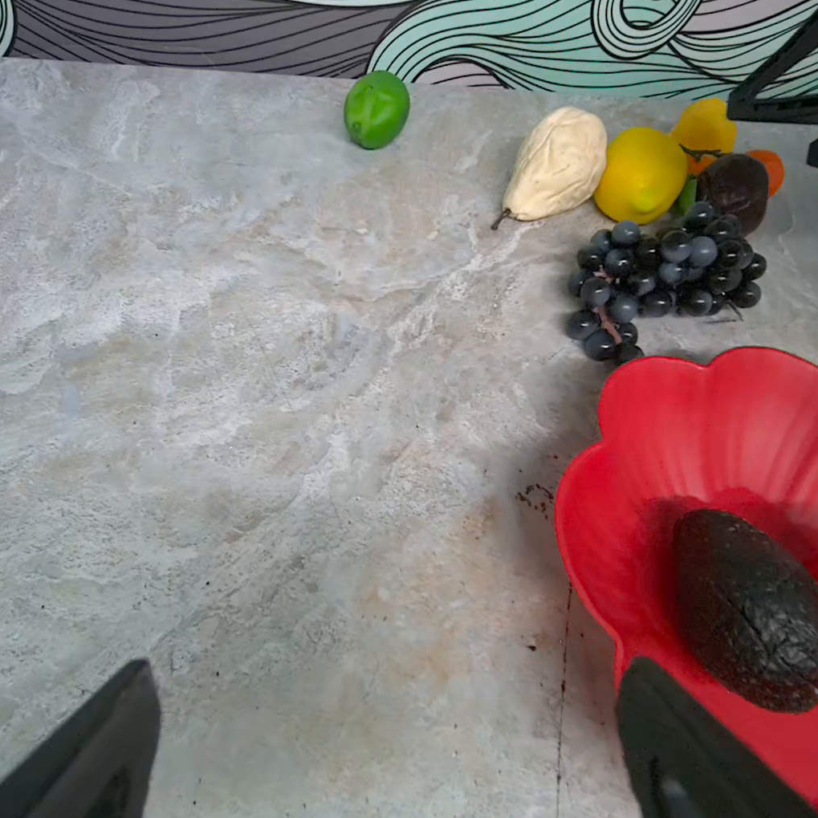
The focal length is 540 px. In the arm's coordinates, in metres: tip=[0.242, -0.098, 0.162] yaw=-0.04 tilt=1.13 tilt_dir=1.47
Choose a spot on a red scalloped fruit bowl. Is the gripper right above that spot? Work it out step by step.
Red scalloped fruit bowl: at (749, 434)
Spot straight below the gripper: (343, 751)
Offset right in the picture ~ 0.226 m
Offset up in the picture ~ 0.141 m
Picture right, in the arm's axes = (cos(yaw), sin(yaw)) = (cos(-0.04), sin(-0.04)) = (0.999, -0.040)
Picture up, in the arm's axes = (-sin(yaw), cos(yaw)) = (0.040, 0.999)
Move = offset right * picture right + offset up * picture up = 0.226 * (0.999, -0.040) + 0.141 * (0.040, 0.999) = (0.231, 0.132) m
Goal = tip + move = (0.242, -0.098) + (0.231, 0.132) = (0.473, 0.034) m
Distance to move = sqrt(0.231**2 + 0.132**2) = 0.266 m
Lined up (within 0.02 m)? 0.266 >= 0.02, so no
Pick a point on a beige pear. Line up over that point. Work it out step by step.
Beige pear: at (562, 157)
Spot straight below the gripper: (343, 751)
Offset right in the picture ~ 0.150 m
Offset up in the picture ~ 0.355 m
Picture right, in the arm's axes = (cos(yaw), sin(yaw)) = (cos(-0.04), sin(-0.04)) = (0.999, -0.040)
Picture up, in the arm's axes = (-sin(yaw), cos(yaw)) = (0.040, 0.999)
Move = offset right * picture right + offset up * picture up = 0.150 * (0.999, -0.040) + 0.355 * (0.040, 0.999) = (0.164, 0.349) m
Goal = tip + move = (0.242, -0.098) + (0.164, 0.349) = (0.406, 0.251) m
Distance to move = sqrt(0.164**2 + 0.349**2) = 0.386 m
Lined up before the move (within 0.02 m)? 0.386 >= 0.02, so no
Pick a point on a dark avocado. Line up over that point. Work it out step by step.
Dark avocado: at (754, 612)
Spot straight below the gripper: (343, 751)
Offset right in the picture ~ 0.165 m
Offset up in the picture ~ 0.042 m
Picture right, in the arm's axes = (cos(yaw), sin(yaw)) = (cos(-0.04), sin(-0.04)) = (0.999, -0.040)
Picture up, in the arm's axes = (-sin(yaw), cos(yaw)) = (0.040, 0.999)
Move = offset right * picture right + offset up * picture up = 0.165 * (0.999, -0.040) + 0.042 * (0.040, 0.999) = (0.167, 0.035) m
Goal = tip + move = (0.242, -0.098) + (0.167, 0.035) = (0.409, -0.063) m
Distance to move = sqrt(0.167**2 + 0.035**2) = 0.171 m
Lined up before the move (within 0.02 m)? 0.171 >= 0.02, so no
